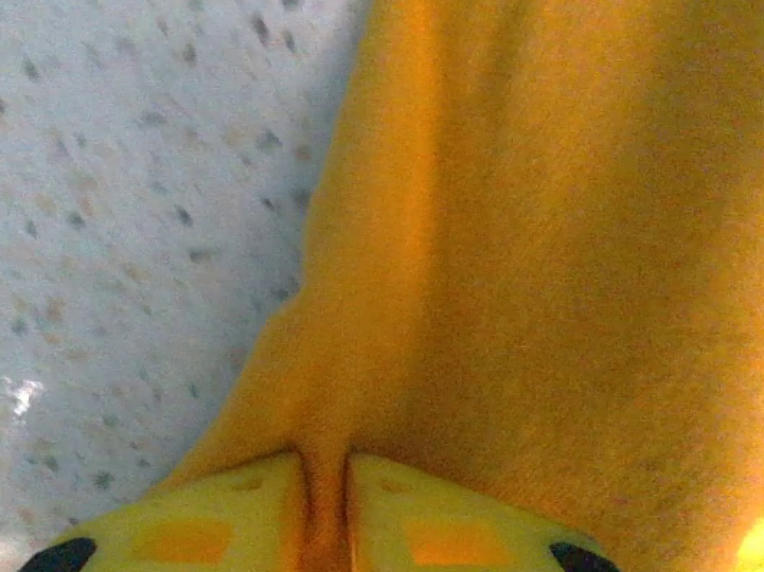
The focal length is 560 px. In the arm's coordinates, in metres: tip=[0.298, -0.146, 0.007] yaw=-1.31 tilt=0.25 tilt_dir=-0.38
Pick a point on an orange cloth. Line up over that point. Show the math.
Orange cloth: pixel (528, 319)
Spot straight below the gripper: (319, 484)
Error right in the image ≈ 0.032 m
Error up in the image ≈ 0.029 m
Image right, in the arm's axes = (cos(yaw), sin(yaw)) = (cos(-1.31), sin(-1.31)) = (0.258, -0.966)
Image up, in the arm's axes = (-sin(yaw), cos(yaw)) = (0.966, 0.258)
Move = error right · image right + error up · image up = 0.032 · (0.258, -0.966) + 0.029 · (0.966, 0.258) = (0.036, -0.023) m
Goal = tip + move = (0.298, -0.146) + (0.036, -0.023) = (0.334, -0.169) m
Length of the move = √(0.036² + (-0.023)²) = 0.043 m
Already lined up (within 0.02 m)? 0.043 ≥ 0.02, so no
